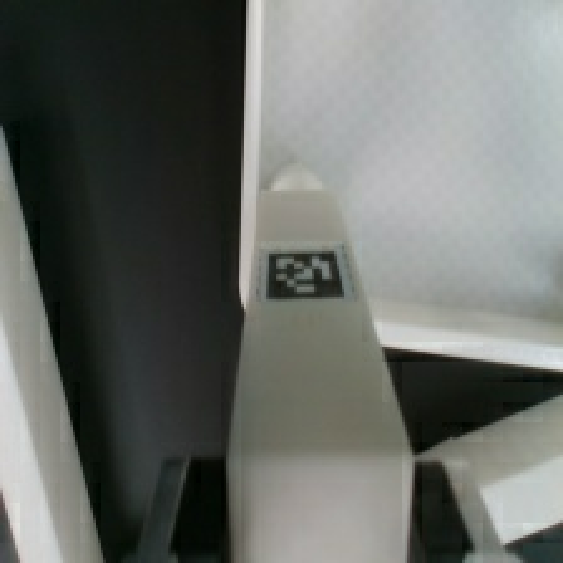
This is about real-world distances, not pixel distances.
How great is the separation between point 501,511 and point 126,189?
20.8cm

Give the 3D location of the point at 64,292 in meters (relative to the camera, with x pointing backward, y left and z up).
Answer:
(-0.212, 0.118, -0.005)

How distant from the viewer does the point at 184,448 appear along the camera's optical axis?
225 mm

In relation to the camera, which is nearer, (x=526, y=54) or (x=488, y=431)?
(x=526, y=54)

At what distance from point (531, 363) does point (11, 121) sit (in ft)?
0.86

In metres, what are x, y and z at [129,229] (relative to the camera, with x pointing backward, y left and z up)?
(-0.208, 0.081, 0.014)

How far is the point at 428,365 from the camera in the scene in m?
0.22

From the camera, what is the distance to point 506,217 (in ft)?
0.67

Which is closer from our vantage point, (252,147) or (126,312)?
(252,147)

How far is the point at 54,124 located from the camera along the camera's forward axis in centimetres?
20.0

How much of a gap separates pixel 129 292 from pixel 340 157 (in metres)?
0.12

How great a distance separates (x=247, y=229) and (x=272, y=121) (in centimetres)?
3.7

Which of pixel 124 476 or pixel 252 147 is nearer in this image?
pixel 252 147

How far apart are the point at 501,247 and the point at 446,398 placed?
54mm

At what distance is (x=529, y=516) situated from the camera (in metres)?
0.20

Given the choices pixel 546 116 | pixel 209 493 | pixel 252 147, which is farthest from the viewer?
pixel 546 116

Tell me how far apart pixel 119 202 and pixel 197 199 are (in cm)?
4.0

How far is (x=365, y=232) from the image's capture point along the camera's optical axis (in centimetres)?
20.6

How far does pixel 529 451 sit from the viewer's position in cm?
20.0

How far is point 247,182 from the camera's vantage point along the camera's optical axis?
0.18 m

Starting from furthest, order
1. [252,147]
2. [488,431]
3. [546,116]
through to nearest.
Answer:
1. [488,431]
2. [546,116]
3. [252,147]

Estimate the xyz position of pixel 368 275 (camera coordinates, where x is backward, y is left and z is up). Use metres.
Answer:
(-0.208, -0.043, 0.001)

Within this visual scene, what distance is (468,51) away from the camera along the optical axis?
194 mm
